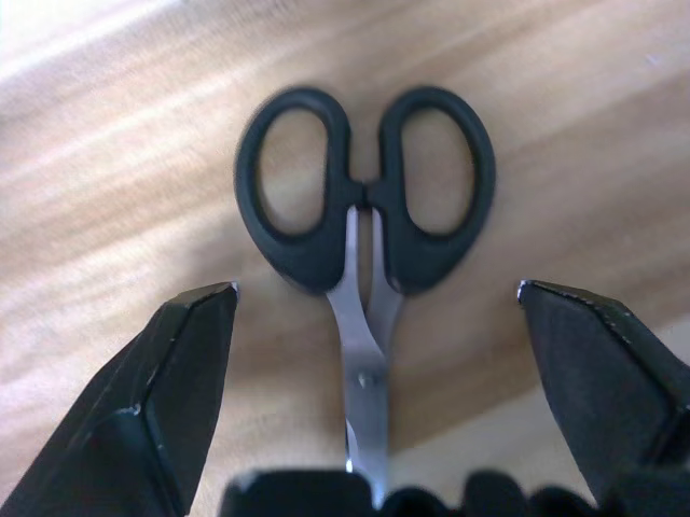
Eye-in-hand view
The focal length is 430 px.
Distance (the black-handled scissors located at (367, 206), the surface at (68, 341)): 3.5 inches
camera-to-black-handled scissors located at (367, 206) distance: 4.2 inches
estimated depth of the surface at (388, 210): 4.2 inches
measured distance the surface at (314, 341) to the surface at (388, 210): 1.5 inches
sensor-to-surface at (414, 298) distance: 4.2 inches
